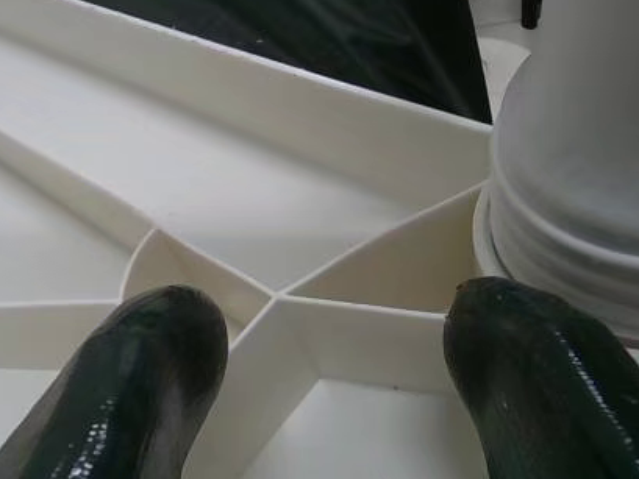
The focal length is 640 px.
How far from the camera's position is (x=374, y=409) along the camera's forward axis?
126 mm

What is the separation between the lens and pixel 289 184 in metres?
0.174

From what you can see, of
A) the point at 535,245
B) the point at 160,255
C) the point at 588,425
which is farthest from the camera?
the point at 160,255

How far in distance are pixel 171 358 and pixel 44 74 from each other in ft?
0.643

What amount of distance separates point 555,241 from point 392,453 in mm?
52

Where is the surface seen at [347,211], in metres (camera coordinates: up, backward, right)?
(0.007, -0.163, 0.007)

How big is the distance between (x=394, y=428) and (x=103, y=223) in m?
0.102

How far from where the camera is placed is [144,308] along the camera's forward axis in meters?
0.085

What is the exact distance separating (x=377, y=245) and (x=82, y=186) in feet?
0.308

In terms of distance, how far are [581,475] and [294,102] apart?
0.131 m

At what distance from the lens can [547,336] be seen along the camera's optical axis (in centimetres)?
7.3

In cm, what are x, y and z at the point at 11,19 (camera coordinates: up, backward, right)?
(8.9, -25.4, -12.4)

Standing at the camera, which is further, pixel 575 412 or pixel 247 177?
pixel 247 177

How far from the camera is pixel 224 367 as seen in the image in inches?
3.94

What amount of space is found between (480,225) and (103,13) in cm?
16.1

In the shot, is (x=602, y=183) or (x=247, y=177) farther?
(x=247, y=177)

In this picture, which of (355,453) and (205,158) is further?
(205,158)

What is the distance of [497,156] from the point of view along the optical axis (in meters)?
0.102

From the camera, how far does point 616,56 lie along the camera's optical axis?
0.254 ft

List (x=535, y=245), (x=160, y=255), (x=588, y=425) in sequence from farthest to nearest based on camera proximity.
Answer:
(x=160, y=255)
(x=535, y=245)
(x=588, y=425)

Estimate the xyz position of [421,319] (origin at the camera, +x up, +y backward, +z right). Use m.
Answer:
(-0.015, -0.116, 0.018)

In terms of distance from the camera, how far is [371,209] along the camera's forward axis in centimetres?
16.4

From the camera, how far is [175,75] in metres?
0.201
